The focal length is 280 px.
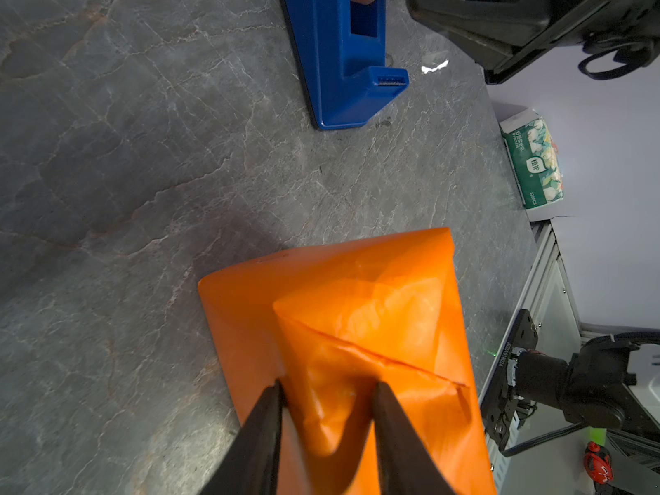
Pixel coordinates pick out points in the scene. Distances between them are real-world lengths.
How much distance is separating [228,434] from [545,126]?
568 mm

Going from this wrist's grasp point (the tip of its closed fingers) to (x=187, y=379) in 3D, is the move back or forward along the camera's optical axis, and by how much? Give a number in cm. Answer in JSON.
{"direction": "forward", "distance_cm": 8.1}

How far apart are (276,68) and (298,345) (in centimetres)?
22.1

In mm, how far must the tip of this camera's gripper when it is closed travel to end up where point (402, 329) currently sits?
37

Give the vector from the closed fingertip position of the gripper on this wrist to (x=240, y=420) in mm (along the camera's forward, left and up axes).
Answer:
(89, 55, -57)

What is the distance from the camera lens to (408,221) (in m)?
0.316

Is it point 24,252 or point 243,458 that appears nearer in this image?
point 243,458

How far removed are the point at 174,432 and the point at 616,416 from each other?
446 mm

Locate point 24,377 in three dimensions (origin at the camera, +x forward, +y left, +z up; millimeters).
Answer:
(132, 151, -60)

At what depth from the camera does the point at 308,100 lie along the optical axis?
0.242m

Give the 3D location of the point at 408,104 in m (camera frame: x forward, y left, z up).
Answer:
(0.326, -0.091, 0.156)

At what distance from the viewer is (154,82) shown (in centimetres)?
17.1

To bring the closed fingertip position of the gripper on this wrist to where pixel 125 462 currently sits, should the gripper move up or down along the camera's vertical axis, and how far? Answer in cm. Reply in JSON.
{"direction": "down", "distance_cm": 6.4}

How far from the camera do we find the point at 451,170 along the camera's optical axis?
37.6 centimetres

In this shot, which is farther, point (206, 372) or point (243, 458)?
point (206, 372)

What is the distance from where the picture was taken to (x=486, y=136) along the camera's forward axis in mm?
440

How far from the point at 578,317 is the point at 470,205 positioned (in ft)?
1.624

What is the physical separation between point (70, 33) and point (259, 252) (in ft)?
0.520

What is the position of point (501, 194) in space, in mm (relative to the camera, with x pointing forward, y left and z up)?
(459, -276, 81)

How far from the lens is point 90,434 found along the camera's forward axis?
14.7 centimetres

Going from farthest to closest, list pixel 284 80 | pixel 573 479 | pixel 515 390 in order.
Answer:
pixel 573 479 → pixel 515 390 → pixel 284 80

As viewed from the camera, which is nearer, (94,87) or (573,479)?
(94,87)

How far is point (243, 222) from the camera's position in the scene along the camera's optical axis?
20.2 centimetres

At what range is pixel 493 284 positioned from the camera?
1.407ft

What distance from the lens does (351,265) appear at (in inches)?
3.69

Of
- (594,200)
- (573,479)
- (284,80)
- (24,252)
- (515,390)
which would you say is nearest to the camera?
(24,252)

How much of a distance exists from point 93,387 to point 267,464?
0.139 metres
